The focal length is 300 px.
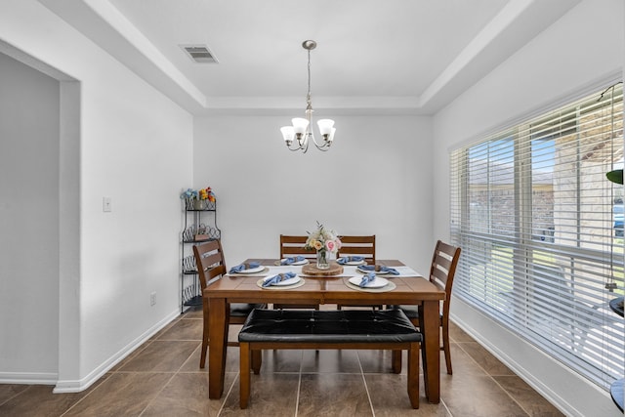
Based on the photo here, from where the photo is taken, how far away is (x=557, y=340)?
192 cm

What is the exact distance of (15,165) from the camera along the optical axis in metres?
2.11

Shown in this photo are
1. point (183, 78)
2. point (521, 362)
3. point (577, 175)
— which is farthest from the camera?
point (183, 78)

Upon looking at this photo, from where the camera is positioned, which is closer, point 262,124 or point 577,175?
point 577,175

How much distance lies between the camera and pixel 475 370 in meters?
2.26

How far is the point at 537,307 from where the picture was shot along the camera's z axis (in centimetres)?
208

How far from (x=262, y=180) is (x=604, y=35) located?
3200 mm

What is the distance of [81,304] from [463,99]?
370 centimetres

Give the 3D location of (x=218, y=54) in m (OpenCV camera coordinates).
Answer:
(-0.80, -1.31, 2.59)

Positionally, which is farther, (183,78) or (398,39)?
(183,78)

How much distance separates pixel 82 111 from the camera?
207 centimetres

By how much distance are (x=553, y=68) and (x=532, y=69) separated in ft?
0.64

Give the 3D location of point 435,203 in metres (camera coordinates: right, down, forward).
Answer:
(1.54, -0.06, 3.83)

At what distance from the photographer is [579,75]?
1.73 metres

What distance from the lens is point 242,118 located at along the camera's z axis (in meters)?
3.87

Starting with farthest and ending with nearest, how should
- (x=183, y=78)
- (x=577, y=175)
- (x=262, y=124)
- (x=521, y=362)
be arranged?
(x=262, y=124), (x=183, y=78), (x=521, y=362), (x=577, y=175)

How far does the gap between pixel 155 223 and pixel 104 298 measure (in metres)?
0.90

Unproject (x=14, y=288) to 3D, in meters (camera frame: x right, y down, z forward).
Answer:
(-2.07, 0.56, 2.11)

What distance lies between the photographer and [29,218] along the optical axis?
212cm

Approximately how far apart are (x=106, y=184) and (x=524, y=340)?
10.7 feet

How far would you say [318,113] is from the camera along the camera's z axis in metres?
3.72

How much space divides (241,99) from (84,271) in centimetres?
238

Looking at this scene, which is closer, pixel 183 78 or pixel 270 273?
pixel 270 273
